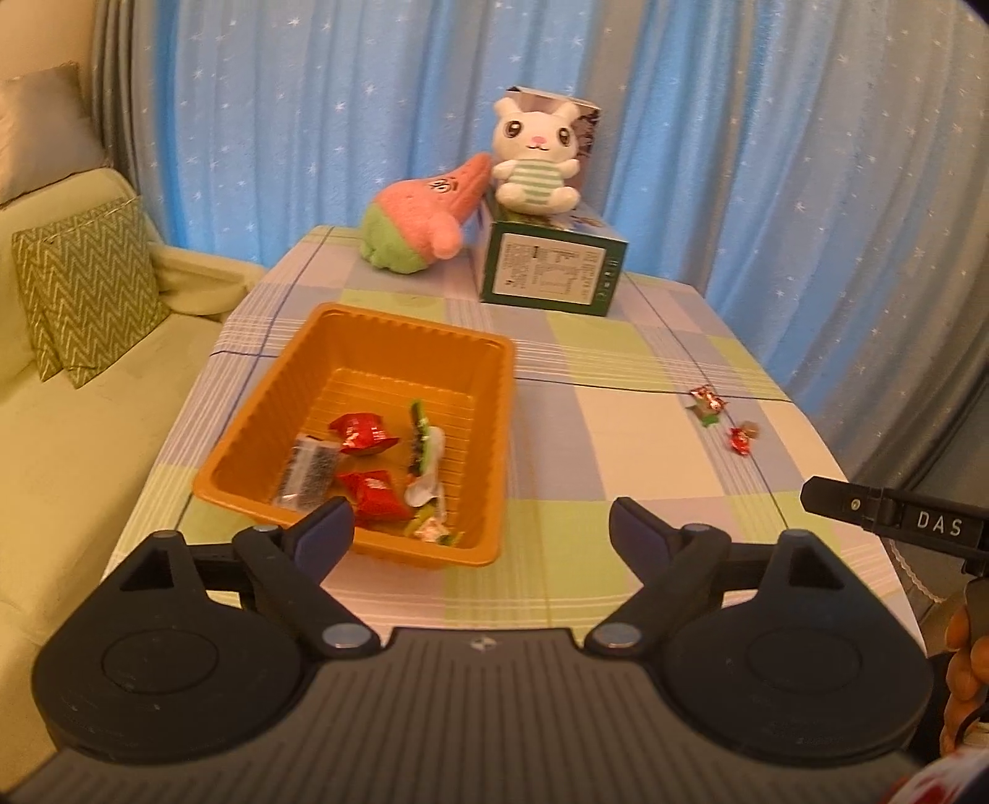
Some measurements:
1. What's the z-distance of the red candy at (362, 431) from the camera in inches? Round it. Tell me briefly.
Roughly 15 inches from the viewpoint.
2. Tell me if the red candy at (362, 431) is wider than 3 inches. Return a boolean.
False
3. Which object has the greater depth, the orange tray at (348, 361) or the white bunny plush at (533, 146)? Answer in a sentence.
The farther one is the white bunny plush.
